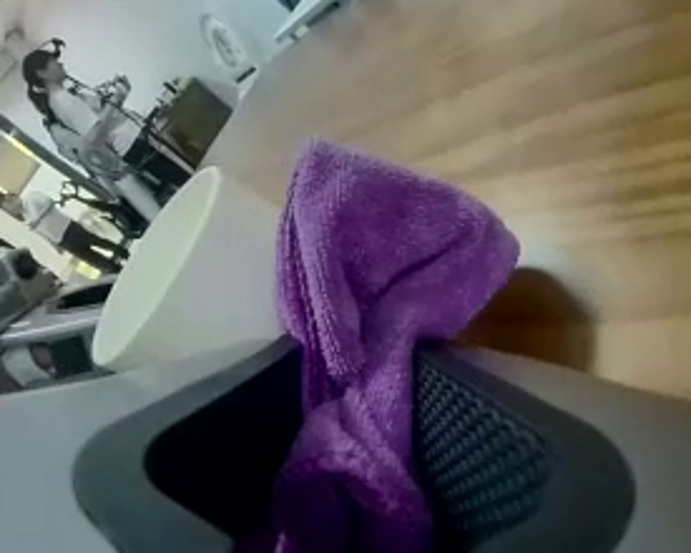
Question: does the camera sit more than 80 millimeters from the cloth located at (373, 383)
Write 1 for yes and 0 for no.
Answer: 1

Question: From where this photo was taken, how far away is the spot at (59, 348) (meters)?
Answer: 0.186 meters

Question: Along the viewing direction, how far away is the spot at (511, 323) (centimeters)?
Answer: 13.6 centimeters

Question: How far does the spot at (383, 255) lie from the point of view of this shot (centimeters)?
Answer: 10.8 centimeters

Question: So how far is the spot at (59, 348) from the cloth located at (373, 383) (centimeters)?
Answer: 18.0 centimeters

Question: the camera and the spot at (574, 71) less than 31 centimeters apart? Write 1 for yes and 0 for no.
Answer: 1

